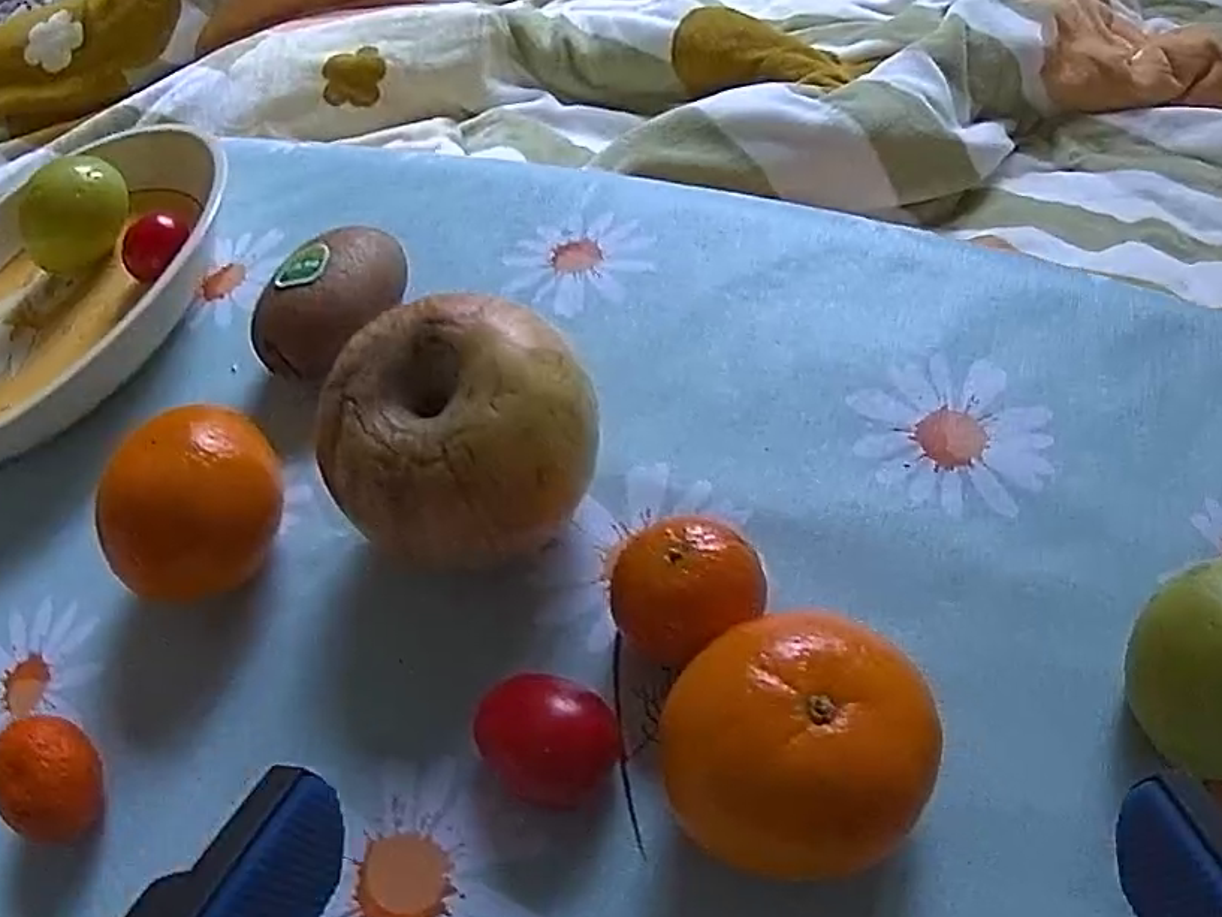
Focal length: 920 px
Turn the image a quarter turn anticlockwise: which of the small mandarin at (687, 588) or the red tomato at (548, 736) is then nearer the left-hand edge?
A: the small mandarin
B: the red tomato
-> A
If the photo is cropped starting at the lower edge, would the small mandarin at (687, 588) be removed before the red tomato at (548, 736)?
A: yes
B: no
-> B
